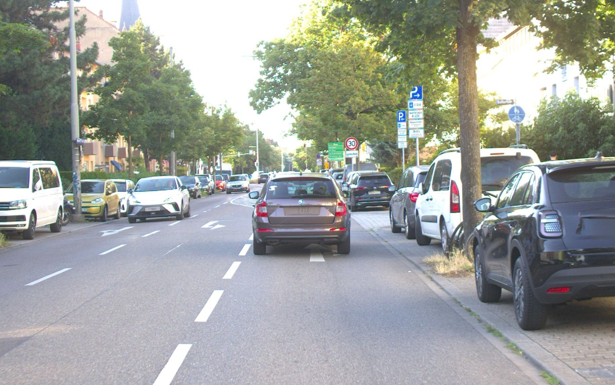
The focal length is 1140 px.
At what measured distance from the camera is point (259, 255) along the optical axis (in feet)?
66.3

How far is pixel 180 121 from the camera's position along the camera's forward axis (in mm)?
60369

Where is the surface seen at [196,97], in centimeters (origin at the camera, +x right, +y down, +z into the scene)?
(-595, -505, 6103)

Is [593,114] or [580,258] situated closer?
[580,258]

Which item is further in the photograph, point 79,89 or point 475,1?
point 79,89

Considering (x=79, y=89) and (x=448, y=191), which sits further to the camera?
(x=79, y=89)

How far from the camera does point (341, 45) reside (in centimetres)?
6373

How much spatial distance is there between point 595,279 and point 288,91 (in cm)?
5297

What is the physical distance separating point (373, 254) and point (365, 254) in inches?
5.6

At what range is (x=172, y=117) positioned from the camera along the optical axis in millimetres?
60556

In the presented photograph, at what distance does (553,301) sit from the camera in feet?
32.4

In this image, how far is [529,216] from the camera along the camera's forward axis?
33.5 feet

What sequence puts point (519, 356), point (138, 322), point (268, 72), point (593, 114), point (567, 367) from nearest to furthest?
point (567, 367) → point (519, 356) → point (138, 322) → point (593, 114) → point (268, 72)

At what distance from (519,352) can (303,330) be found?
7.04ft

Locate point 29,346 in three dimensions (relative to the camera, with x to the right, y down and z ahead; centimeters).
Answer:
(-239, 132, 982)

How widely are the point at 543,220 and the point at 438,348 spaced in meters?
1.50

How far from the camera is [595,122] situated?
42.4 m

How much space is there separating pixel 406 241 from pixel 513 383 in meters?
15.4

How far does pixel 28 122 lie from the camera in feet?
151

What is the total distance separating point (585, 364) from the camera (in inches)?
348

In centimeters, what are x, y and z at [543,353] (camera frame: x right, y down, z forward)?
(193, 130, 938)

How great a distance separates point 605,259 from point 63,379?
15.2ft

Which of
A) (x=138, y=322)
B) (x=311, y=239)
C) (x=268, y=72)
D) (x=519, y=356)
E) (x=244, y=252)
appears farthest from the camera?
(x=268, y=72)
